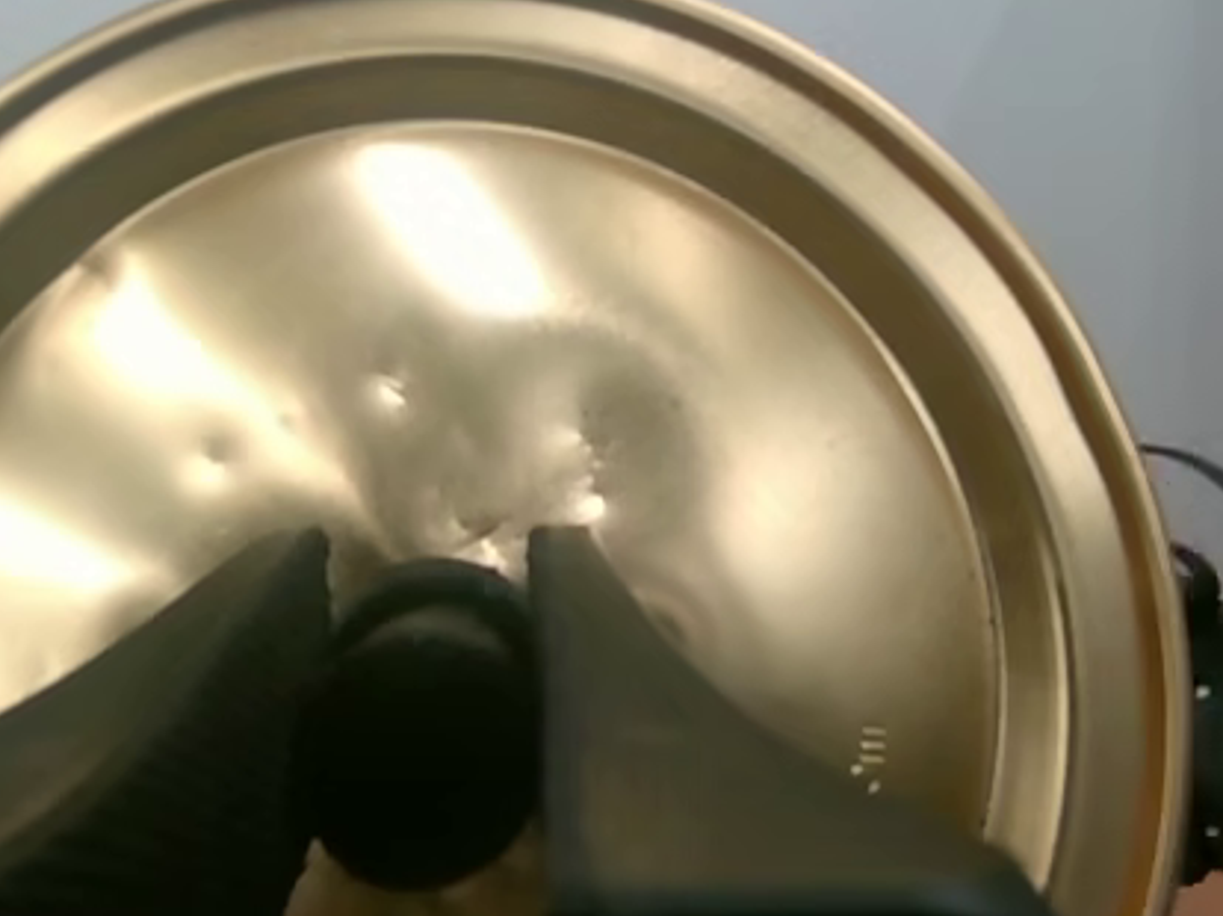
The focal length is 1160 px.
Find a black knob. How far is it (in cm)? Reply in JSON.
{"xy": [429, 740], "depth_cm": 11.2}
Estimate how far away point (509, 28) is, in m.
0.136
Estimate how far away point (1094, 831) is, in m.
0.129
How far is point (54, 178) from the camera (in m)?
0.135
